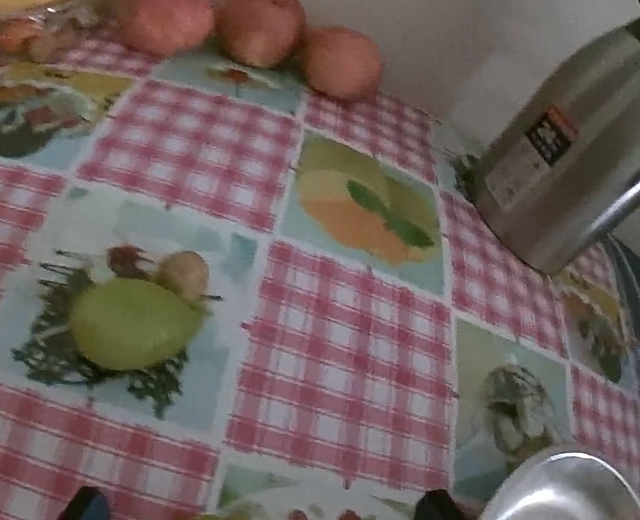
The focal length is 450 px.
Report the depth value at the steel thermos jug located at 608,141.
I'd say 27.7 centimeters.
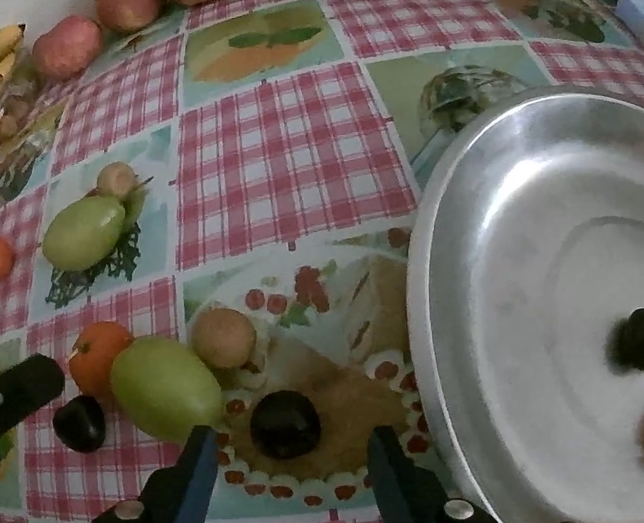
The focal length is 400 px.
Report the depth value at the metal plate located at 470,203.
I'd say 15.6 centimeters.
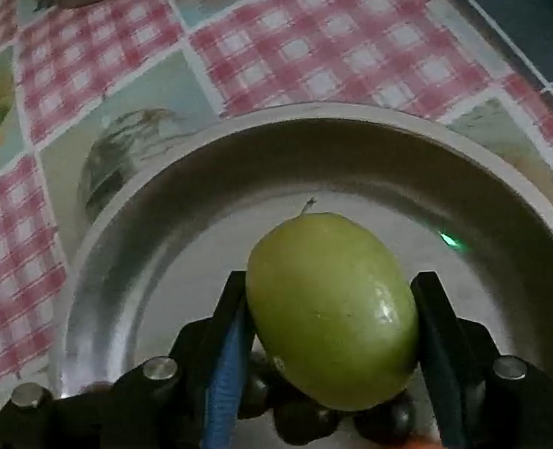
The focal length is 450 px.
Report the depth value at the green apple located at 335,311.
I'd say 9.3 centimeters.
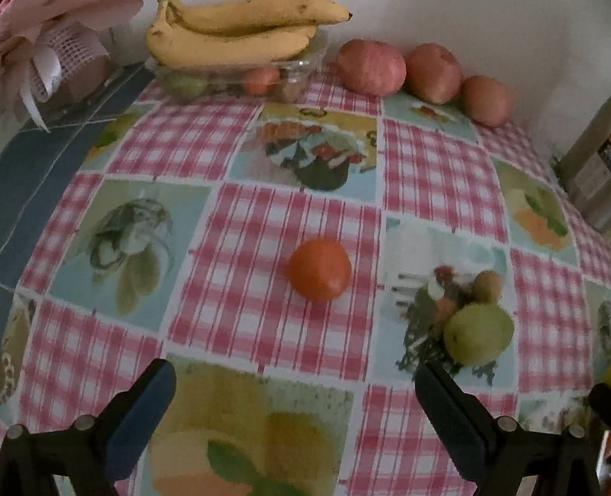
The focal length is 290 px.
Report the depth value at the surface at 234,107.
I'd say 26.4 centimeters.
